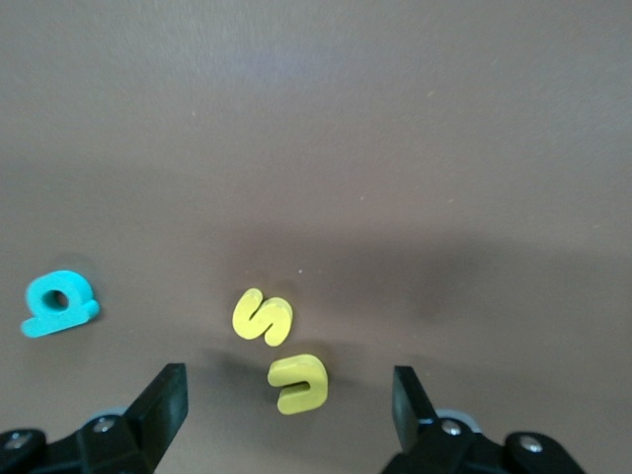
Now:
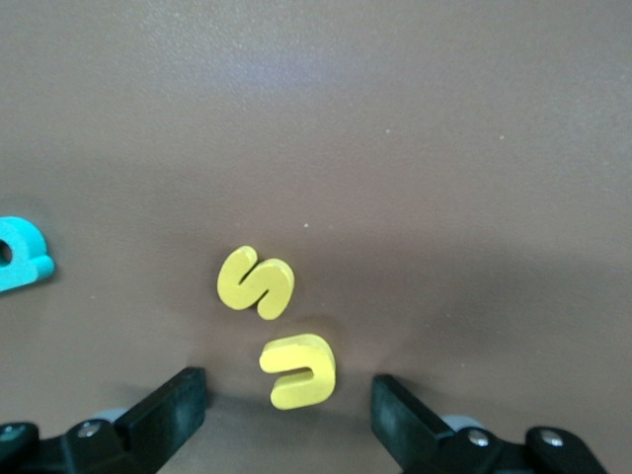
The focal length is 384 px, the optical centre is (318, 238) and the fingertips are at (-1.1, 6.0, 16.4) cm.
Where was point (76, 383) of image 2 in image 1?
[119, 399]
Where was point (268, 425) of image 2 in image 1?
[275, 426]
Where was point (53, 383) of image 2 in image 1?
[101, 400]
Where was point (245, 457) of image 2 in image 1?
[258, 451]
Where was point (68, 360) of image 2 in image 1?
[113, 381]
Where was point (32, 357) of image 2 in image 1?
[83, 380]
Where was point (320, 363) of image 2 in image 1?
[315, 378]
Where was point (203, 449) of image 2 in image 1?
[224, 448]
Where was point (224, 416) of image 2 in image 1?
[240, 420]
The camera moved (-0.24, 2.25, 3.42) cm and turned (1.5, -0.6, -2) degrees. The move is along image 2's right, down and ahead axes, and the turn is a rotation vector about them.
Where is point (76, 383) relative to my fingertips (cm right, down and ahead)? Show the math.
In image 1: (119, 399)
Lens distortion: small
Without the rotation = (119, 399) rotated by (-1.5, 0.6, 2) degrees = (116, 403)
Shift in x = 116 - 76 = 40 px
Pixels from centre = 116 - 318 = -202 px
Depth = (focal length × move right - pixels from centre × move ahead) / shift = (384 × (-0.24) - (-202) × 3.42) / 40 = (-92.16 - (-690.84)) / 40 = 598.68 / 40 = 15.0 cm
Right of the camera ≈ -9.6 cm
Down from the camera ≈ 5.8 cm
From the fingertips = (right, down, depth) - fingertips = (-9.6, 5.8, 15.0) - (-1.1, 6.0, 16.4) = (-8.5, -0.2, -1.4) cm
Would closing now pinch that exact spot? no
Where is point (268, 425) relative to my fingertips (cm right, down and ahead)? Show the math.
In image 1: (275, 426)
Lens distortion: small
Without the rotation = (275, 426) rotated by (-1.5, 0.6, 2) degrees = (272, 437)
Shift in y = 437 - 425 = 12 px
Pixels from centre = 437 - 238 = 199 px
Depth = (focal length × move down - pixels from centre × move ahead) / shift = (384 × 2.25 - 199 × 3.42) / 12 = (864 - 680.58) / 12 = 183.42 / 12 = 15.3 cm
Right of the camera = (x - centre x) × depth / focal length = (268 - 318) × 15.3 / 384 = -2.0 cm
Down from the camera = (y - centre y) × depth / focal length = (425 - 238) × 15.3 / 384 = 7.5 cm
From the fingertips = (right, down, depth) - fingertips = (-2.0, 7.5, 15.3) - (-1.1, 6.0, 16.4) = (-0.9, 1.5, -1.1) cm
Would closing now pinch that exact spot? maybe
